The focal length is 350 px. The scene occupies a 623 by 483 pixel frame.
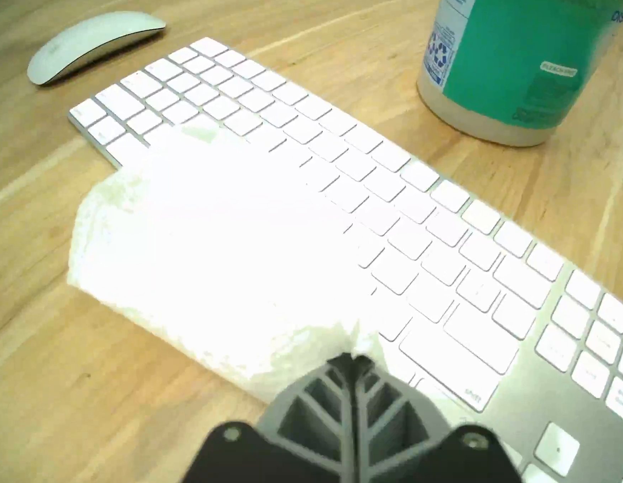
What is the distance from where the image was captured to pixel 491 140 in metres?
0.21

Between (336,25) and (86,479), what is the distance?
0.34 m

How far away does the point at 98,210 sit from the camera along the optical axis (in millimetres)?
138

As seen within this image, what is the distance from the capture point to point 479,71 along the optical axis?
0.603ft

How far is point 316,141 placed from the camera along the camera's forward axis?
0.19 m

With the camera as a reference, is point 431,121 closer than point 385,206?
No

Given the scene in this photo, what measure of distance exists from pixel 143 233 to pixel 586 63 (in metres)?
0.23

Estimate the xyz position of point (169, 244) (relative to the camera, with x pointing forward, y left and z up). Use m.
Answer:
(0.137, 0.056, -0.001)

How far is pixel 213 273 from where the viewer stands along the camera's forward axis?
0.438 ft

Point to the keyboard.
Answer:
[468, 240]

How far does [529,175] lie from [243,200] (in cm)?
17.2

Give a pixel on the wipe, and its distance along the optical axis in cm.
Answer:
(215, 240), 14.0 cm

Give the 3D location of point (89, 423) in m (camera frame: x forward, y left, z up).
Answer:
(0.114, 0.082, -0.064)

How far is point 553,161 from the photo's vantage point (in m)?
0.21

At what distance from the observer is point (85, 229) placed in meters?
0.14

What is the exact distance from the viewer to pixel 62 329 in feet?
0.44

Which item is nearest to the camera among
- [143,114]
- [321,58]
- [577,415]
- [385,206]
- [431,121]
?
[577,415]

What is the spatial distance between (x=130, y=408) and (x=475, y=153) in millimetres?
222

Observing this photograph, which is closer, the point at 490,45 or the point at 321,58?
the point at 490,45
